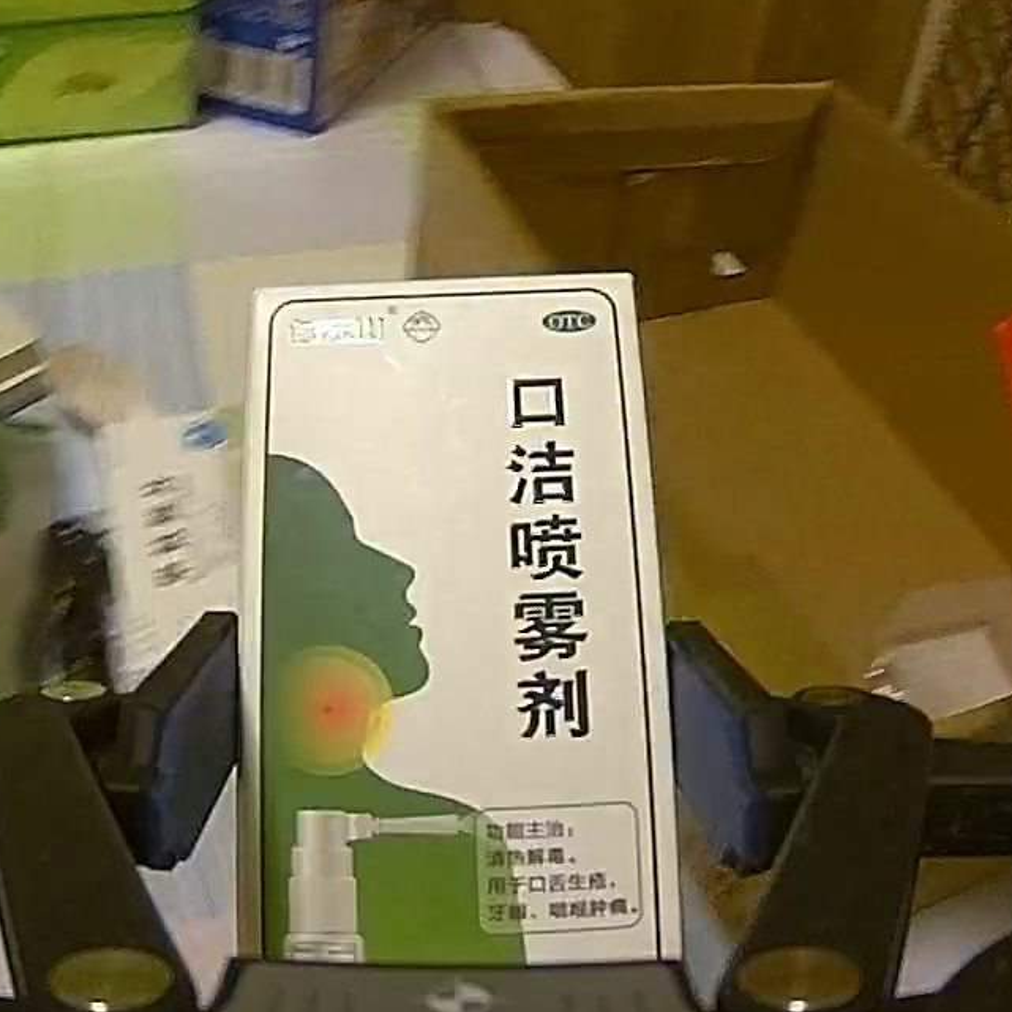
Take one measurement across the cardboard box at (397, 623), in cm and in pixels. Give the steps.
Real size ≈ 5.3 cm
Edges: (244, 629), (662, 615)
Size in the image = √((662 − 244)² + (629 − 615)²) = 418 px
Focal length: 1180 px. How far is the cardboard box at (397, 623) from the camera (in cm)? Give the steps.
Depth = focal length × real size / size in the image = 1180 × 5.3 / 418 = 15.0 cm
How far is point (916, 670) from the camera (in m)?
0.432
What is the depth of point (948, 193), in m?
0.488
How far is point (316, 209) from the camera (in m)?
0.655
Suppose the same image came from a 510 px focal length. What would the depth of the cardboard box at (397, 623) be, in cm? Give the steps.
Depth = focal length × real size / size in the image = 510 × 5.3 / 418 = 6.5 cm
